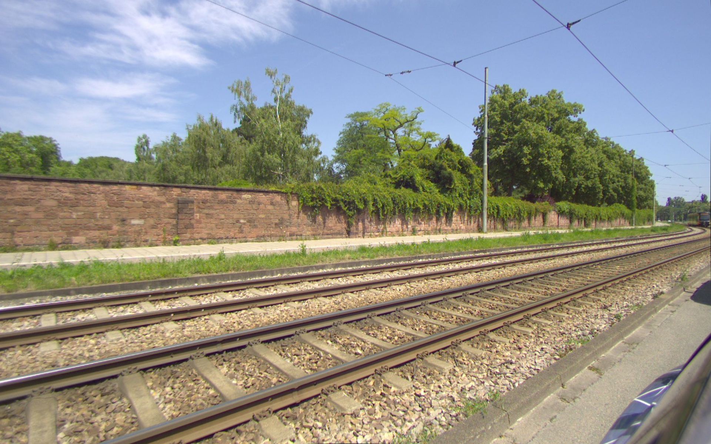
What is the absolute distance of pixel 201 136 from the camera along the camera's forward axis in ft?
130

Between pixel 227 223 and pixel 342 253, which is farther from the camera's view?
pixel 227 223

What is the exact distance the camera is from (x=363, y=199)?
18112mm

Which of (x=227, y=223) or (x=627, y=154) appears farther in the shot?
(x=627, y=154)

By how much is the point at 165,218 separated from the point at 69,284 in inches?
258

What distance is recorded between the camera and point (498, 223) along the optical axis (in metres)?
28.8

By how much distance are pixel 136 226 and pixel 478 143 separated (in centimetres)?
4586

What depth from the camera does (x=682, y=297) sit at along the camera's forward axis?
22.8 feet

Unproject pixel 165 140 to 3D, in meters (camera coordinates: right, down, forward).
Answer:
(-29.20, -11.77, 57.96)

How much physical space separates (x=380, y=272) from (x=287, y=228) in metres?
7.00

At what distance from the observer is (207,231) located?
13.7 m

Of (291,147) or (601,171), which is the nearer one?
(291,147)

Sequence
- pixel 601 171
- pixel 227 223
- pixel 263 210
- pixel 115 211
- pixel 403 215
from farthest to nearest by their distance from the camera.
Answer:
pixel 601 171
pixel 403 215
pixel 263 210
pixel 227 223
pixel 115 211

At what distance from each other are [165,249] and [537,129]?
3897 cm

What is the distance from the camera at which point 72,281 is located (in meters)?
6.58

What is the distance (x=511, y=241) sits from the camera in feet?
56.0

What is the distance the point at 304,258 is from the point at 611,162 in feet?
199

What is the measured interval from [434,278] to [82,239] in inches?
415

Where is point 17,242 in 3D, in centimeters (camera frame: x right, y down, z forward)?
(-932, 68, 1029)

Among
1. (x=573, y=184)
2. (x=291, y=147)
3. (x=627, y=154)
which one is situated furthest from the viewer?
(x=627, y=154)

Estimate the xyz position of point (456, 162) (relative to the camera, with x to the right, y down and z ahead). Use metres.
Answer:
(7.19, -3.59, 24.99)

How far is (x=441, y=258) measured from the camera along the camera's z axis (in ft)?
42.7

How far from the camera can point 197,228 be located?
13.4 meters
